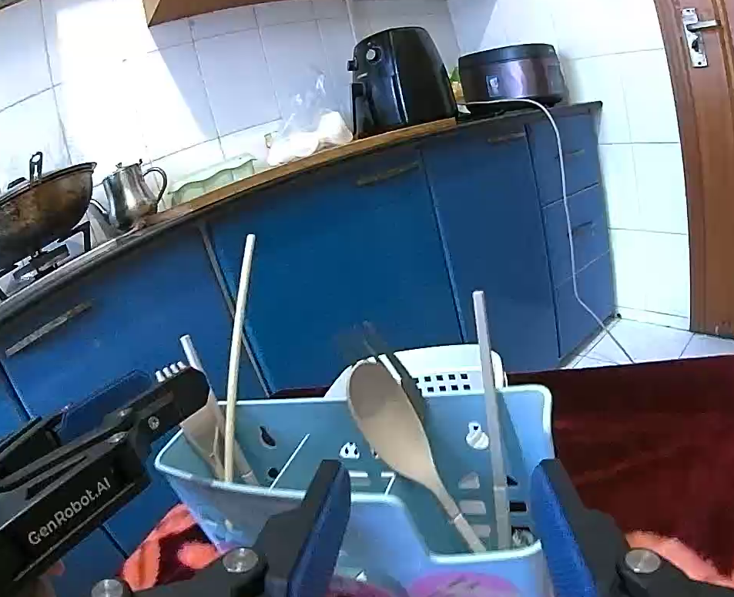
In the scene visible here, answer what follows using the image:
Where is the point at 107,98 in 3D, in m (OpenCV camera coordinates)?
(-0.669, -0.515, 0.990)

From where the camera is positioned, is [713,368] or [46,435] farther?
[713,368]

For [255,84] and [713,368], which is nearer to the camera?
[713,368]

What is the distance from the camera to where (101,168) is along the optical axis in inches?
39.79

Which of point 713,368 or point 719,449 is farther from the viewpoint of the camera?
point 713,368

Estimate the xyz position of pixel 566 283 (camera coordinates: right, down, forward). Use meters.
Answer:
(0.586, -0.052, 1.310)

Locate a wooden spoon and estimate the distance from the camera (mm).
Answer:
(395, 426), 199 mm

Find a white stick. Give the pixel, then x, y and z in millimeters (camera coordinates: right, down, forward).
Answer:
[491,410], at (51, 47, 187)

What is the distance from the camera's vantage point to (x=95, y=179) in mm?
1005

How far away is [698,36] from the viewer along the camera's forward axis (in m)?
0.915

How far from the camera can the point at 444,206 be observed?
0.995 meters

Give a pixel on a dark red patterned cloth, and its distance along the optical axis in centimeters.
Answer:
(684,434), 28.9 centimeters

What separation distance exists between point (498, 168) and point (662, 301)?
2.685 ft

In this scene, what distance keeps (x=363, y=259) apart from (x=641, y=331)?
110.2 centimetres

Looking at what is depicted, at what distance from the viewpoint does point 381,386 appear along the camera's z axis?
200mm

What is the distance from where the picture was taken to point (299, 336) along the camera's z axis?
2.705 feet

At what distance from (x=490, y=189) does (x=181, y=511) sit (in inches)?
36.99

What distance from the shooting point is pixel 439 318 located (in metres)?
1.021

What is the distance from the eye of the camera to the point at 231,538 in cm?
21.1
